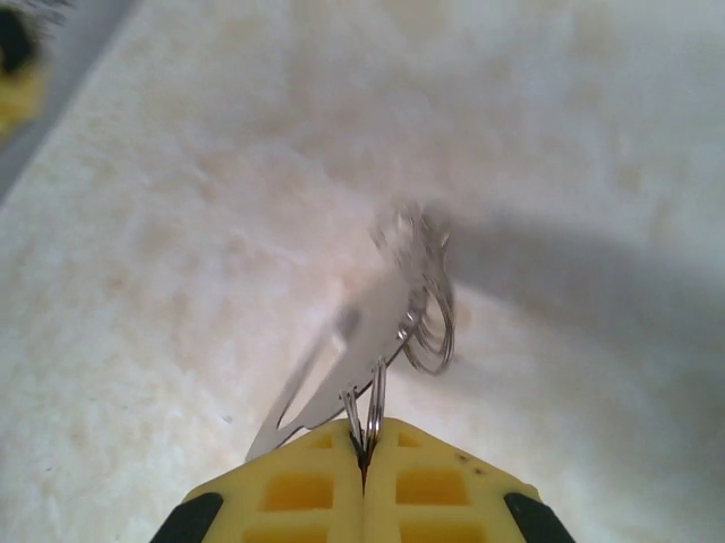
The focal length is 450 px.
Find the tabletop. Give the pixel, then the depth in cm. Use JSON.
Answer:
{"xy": [589, 136], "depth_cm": 21.4}

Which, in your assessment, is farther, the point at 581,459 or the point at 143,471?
the point at 143,471

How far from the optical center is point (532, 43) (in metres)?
0.25

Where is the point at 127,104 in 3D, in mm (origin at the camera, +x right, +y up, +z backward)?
(-234, 171, -439)

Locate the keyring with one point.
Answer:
(341,352)

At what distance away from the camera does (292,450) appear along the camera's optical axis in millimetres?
77

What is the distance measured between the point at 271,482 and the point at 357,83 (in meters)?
0.28

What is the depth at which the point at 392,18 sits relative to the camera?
12.12 inches

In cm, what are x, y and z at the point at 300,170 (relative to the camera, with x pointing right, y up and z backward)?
(-4.1, 7.0, -29.5)

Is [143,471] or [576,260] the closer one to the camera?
[576,260]

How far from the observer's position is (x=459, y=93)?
10.16 inches

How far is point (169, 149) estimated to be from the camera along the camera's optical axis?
0.38 metres

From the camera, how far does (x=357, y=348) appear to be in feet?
0.75

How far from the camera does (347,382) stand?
22.1 centimetres

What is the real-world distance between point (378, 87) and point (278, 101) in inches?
3.36

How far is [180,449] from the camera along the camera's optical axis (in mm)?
256

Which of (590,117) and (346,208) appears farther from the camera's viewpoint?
(346,208)

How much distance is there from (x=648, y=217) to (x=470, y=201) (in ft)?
0.26

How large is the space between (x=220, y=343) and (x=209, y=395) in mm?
31
